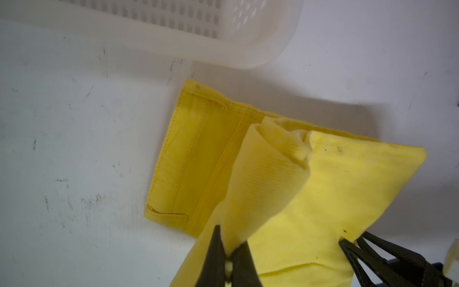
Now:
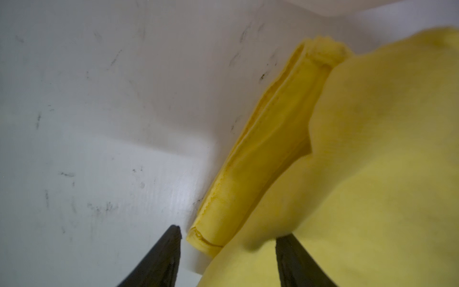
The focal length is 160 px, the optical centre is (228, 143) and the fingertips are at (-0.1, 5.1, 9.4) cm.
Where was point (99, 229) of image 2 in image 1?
[93, 217]
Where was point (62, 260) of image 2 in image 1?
[65, 251]
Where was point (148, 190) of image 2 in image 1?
[126, 178]
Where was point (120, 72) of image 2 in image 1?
[93, 101]
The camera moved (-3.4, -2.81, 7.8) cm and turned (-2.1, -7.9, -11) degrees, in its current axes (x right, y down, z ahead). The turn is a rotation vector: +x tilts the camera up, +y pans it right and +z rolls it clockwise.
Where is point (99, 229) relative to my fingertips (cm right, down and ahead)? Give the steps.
Match in image 1: (93, 217)
Lens distortion: small
Corrected for the turn = (93, 217) rotated by (2.1, 7.9, 11) degrees = (119, 181)
Disparity in y = 181 - 229 = -48 px
Pixels from centre = 181 - 143 = 38 px
Depth = (focal length * move down - pixels from centre * move ahead) / disparity = (160 * (-2.81) - 38 * 7.8) / (-48) = (-449.6 - 296.4) / (-48) = -746 / (-48) = 15.5 cm
Right of the camera: about -12.5 cm
Down from the camera: about 7.9 cm
From the fingertips = (right, down, depth) - fingertips = (-12.5, 7.9, 15.5) - (-0.1, 5.1, 9.4) = (-12.4, 2.8, 6.1) cm
Between the fingers? no
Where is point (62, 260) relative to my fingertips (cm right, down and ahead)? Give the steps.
Match in image 1: (65, 251)
Lens distortion: small
Corrected for the turn = (65, 251) rotated by (2.1, 7.9, 11) degrees = (93, 204)
Disparity in y = 204 - 260 = -56 px
Pixels from centre = 204 - 143 = 61 px
Depth = (focal length * move down - pixels from centre * move ahead) / disparity = (160 * (-2.81) - 61 * 7.8) / (-56) = (-449.6 - 475.8) / (-56) = -925.4 / (-56) = 16.5 cm
Right of the camera: about -17.1 cm
Down from the camera: about 11.3 cm
From the fingertips = (right, down, depth) - fingertips = (-17.1, 11.3, 16.5) - (-0.1, 5.1, 9.4) = (-17.0, 6.2, 7.1) cm
Between the fingers? no
